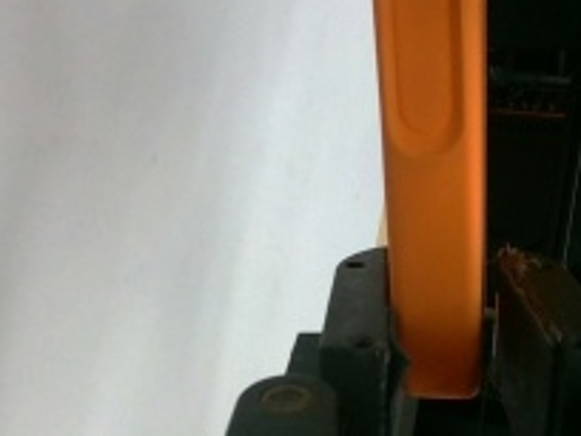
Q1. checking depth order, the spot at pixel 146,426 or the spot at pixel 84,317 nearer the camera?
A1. spot at pixel 84,317

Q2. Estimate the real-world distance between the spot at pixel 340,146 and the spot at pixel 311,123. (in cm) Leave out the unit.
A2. 3.9

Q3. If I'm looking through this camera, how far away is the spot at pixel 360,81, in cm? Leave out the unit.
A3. 37.2

